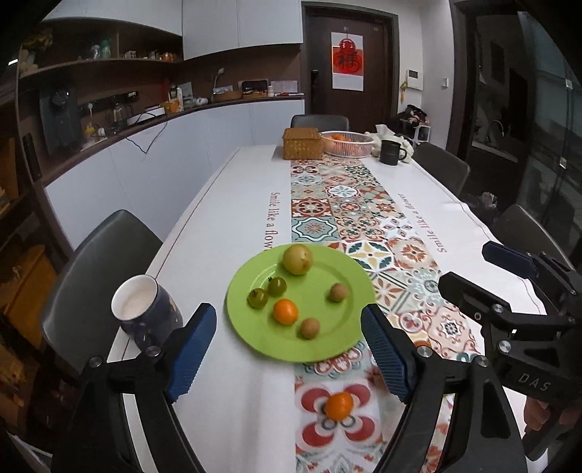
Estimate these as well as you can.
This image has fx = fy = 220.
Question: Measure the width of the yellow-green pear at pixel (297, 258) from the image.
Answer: Approximately 0.049 m.

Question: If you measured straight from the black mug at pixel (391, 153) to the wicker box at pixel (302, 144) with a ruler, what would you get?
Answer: 0.372 m or so.

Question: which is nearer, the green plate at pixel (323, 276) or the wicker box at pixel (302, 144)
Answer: The green plate.

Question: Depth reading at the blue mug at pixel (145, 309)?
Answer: It's about 0.235 m away.

